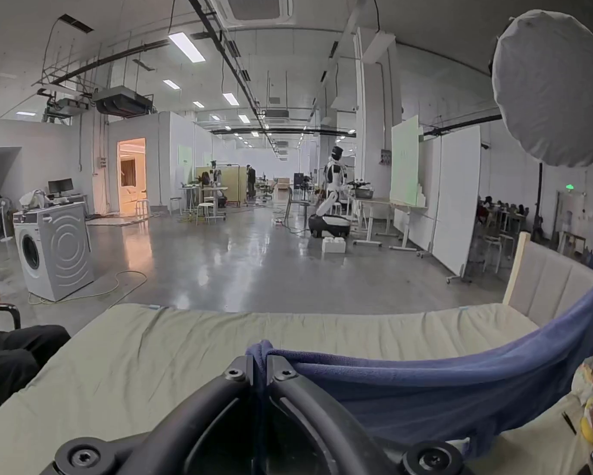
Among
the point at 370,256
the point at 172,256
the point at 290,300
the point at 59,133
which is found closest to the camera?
the point at 290,300

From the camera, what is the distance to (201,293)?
204.4cm

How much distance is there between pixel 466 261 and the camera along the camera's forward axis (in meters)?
2.441

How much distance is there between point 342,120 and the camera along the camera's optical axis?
6958 mm

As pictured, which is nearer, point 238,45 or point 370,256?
point 370,256

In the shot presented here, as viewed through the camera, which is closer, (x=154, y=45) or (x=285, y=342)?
(x=285, y=342)

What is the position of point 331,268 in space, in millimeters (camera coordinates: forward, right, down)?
(2879, 414, 367)

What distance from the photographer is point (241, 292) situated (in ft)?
6.985

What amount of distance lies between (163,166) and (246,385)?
7292 mm

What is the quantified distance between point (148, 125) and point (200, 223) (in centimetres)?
369.6

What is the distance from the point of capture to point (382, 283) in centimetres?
251.7

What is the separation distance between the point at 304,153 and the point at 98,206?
630.6cm

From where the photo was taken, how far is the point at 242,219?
18.442 feet

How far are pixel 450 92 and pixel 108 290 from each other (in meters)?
9.643

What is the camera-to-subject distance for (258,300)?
2.004 metres

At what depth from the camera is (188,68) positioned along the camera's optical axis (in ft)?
17.970

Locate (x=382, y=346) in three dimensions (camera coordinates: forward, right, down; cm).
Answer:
(75.5, 30.3, 36.0)

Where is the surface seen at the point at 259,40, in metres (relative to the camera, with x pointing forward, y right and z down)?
(5.229, -0.773, -5.329)

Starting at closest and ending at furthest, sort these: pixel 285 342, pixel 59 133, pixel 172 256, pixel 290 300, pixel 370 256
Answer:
pixel 285 342 < pixel 290 300 < pixel 172 256 < pixel 370 256 < pixel 59 133

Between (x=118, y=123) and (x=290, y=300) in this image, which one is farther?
(x=118, y=123)

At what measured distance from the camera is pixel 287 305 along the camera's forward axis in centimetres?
196.5

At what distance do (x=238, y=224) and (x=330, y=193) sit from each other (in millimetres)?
2106

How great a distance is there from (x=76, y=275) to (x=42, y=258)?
429mm
